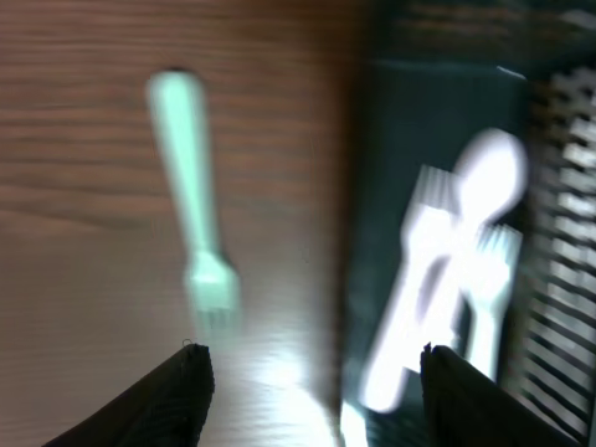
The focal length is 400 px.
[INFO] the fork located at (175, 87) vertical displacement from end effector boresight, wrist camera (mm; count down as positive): -42
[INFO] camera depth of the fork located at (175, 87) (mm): 221
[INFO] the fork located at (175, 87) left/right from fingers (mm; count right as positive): -74
